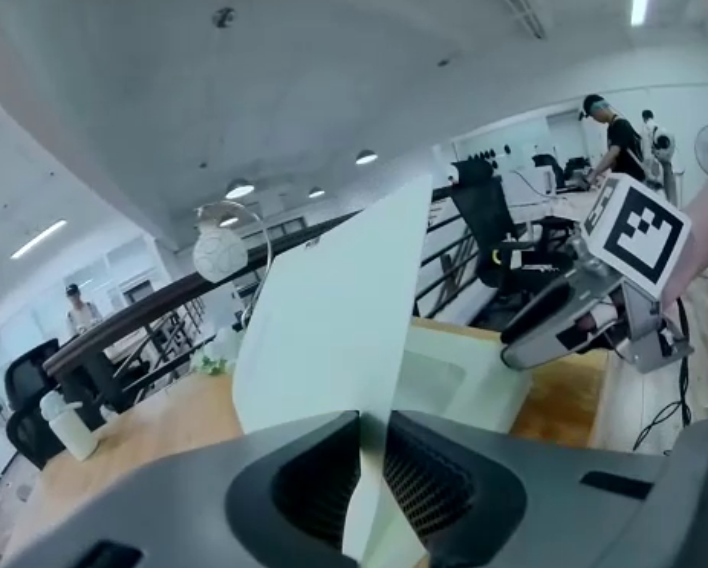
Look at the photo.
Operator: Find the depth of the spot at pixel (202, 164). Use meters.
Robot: approximately 3.91 m
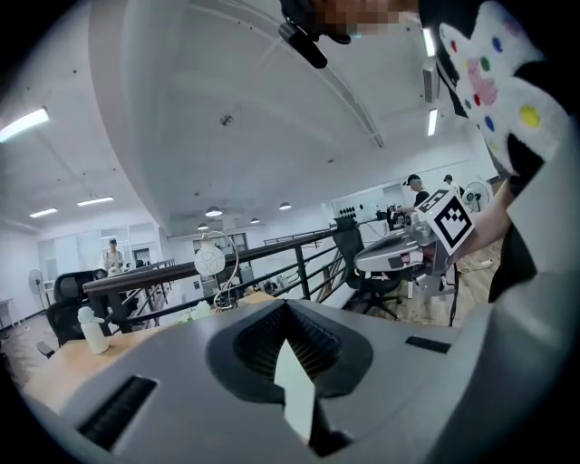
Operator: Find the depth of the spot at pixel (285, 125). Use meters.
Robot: approximately 2.66 m
